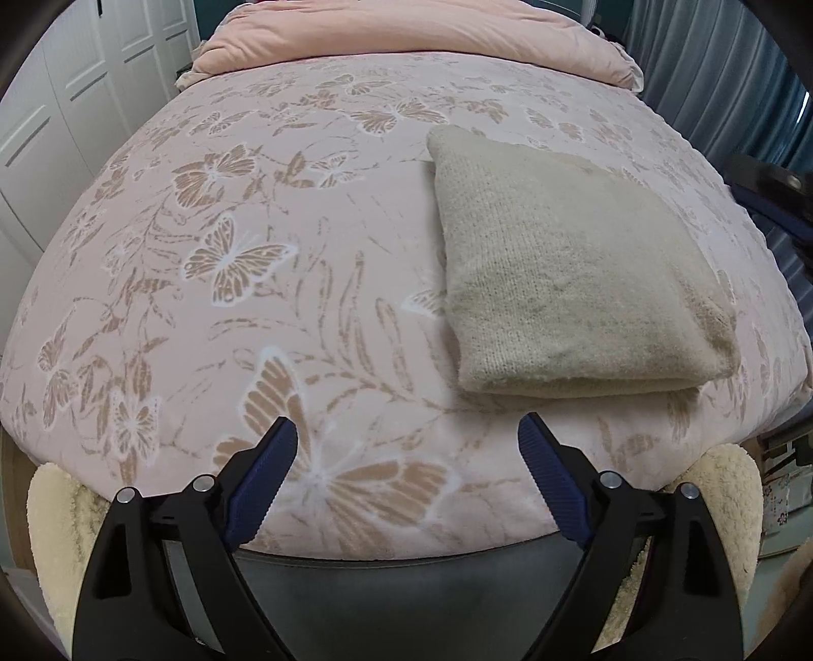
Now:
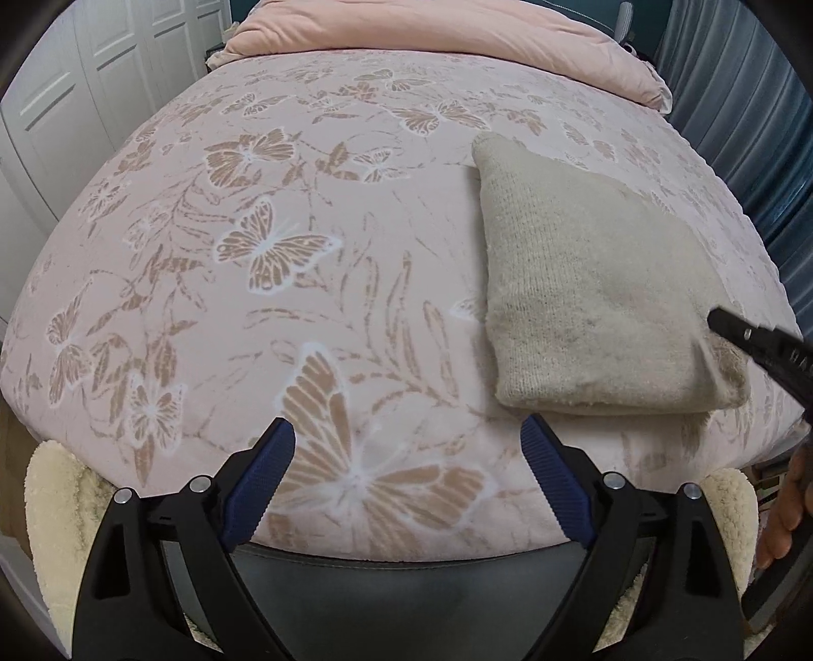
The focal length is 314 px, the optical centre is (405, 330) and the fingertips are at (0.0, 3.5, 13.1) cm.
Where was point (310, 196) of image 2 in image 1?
[269, 207]
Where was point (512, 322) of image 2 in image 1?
[472, 300]
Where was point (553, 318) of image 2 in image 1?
[514, 289]
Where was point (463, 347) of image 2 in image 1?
[416, 340]
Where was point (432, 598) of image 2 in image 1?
[412, 597]
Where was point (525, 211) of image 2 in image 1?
[479, 190]
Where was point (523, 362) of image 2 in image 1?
[486, 340]
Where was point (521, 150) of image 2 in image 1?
[479, 138]
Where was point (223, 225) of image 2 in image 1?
[189, 244]
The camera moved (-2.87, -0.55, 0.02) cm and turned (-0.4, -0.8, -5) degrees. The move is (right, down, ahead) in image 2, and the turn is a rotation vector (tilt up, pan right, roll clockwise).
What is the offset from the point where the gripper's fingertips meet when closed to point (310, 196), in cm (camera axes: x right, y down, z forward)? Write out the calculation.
In image 1: (269, 207)
Lens distortion: too large to triangulate
Depth by eye ≈ 27.3 cm
Right of the camera ≈ -9.2 cm
Down from the camera ≈ -13.0 cm
Offset = (right, down, depth) − fingertips = (-9.2, -13.0, 27.3) − (0.0, 3.5, 13.1) = (-9.2, -16.5, 14.2) cm
Between the fingers? no
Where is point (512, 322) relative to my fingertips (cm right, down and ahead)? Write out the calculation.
In image 1: (472, 300)
Lens distortion: too large to triangulate
Depth by eye ≈ 16.3 cm
Right of the camera ≈ 5.8 cm
Down from the camera ≈ -0.4 cm
Offset = (right, down, depth) − fingertips = (5.8, -0.4, 16.3) − (0.0, 3.5, 13.1) = (5.8, -3.9, 3.2) cm
Between the fingers? no
